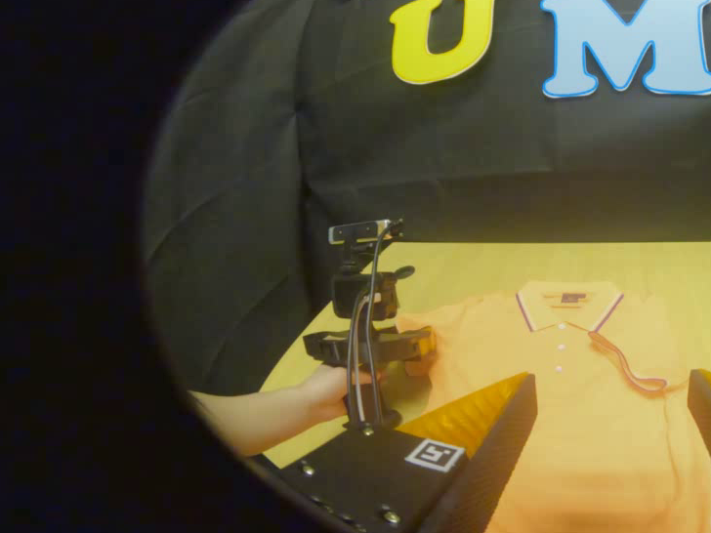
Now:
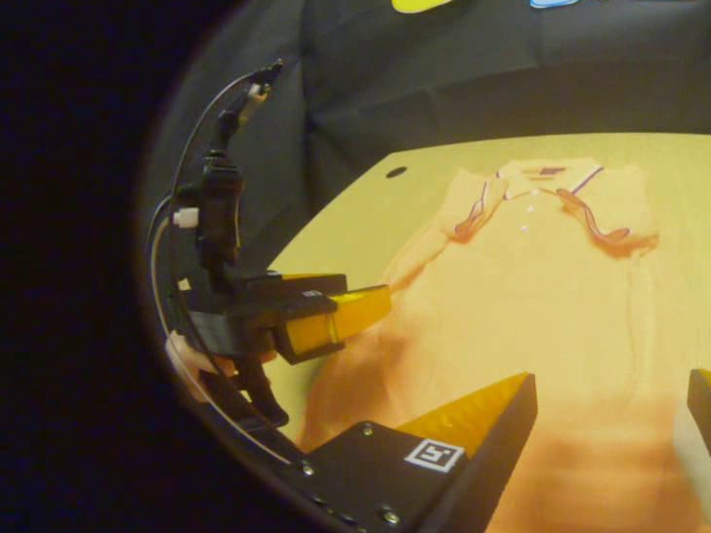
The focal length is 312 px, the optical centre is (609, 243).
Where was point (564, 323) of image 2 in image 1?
[615, 465]
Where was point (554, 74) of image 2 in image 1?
[567, 177]
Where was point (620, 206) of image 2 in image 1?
[650, 346]
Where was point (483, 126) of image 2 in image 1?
[492, 225]
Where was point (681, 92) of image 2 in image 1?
[693, 198]
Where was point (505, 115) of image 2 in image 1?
[515, 216]
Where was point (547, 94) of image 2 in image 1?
[559, 197]
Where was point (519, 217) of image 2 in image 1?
[550, 354]
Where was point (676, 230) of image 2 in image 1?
[701, 367]
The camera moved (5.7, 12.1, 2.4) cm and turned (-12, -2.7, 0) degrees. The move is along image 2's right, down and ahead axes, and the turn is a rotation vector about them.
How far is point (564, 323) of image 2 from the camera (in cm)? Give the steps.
In image 1: (615, 465)
Lens distortion: too large to triangulate
Depth by eye ≈ 26.3 cm
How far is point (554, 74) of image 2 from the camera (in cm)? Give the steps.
In image 1: (567, 177)
Lens distortion: too large to triangulate
Depth by eye ≈ 56.0 cm
